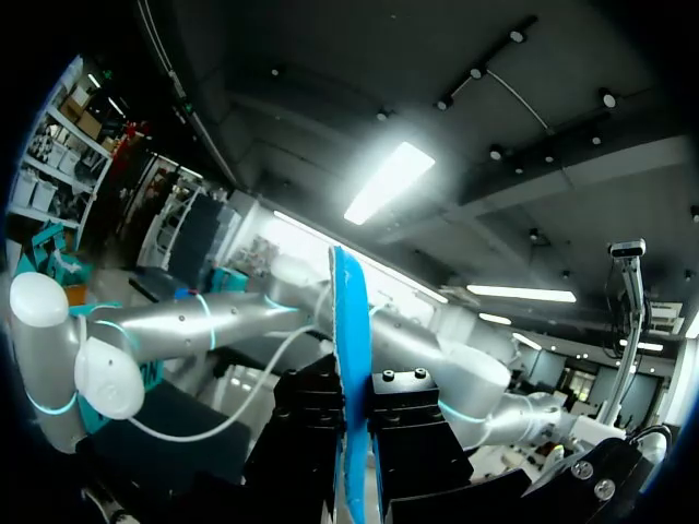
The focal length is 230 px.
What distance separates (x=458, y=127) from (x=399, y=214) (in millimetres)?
2197

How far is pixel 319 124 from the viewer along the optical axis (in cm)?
267.0

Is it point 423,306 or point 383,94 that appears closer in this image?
point 383,94

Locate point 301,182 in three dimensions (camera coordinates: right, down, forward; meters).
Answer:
(-1.110, -1.777, 4.497)

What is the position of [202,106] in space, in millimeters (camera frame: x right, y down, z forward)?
(-2426, -2571, 2367)

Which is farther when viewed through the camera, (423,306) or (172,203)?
(423,306)

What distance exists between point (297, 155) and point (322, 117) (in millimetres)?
1183

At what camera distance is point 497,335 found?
17.804 feet

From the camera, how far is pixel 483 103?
139.5 centimetres

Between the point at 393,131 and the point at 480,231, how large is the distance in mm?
1782

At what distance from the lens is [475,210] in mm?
2469

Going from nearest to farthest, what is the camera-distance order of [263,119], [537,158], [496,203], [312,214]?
[537,158] < [496,203] < [263,119] < [312,214]

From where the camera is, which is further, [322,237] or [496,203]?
[322,237]

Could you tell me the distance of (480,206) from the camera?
2356mm

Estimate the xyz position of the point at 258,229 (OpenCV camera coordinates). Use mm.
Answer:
(-2274, -901, 5037)

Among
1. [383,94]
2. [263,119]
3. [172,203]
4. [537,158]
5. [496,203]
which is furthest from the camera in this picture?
[172,203]

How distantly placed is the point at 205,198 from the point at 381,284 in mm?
4277

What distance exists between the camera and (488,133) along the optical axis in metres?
1.677

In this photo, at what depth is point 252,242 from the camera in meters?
4.942

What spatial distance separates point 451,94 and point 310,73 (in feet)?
5.205

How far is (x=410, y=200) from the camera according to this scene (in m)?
3.409

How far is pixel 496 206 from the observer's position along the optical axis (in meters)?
2.169

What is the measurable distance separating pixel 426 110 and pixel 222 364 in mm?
2724
